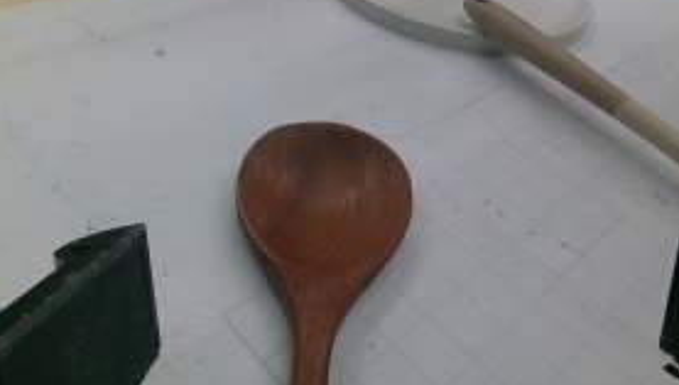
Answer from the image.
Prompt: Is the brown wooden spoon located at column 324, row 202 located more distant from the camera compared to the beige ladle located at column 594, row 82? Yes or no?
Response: no

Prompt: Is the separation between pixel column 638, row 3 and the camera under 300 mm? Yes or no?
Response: no

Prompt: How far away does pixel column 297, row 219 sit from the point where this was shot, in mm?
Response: 218

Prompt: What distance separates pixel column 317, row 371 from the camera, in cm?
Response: 16.3

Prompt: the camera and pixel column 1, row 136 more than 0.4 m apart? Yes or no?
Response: no

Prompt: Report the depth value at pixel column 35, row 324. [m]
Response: 0.061

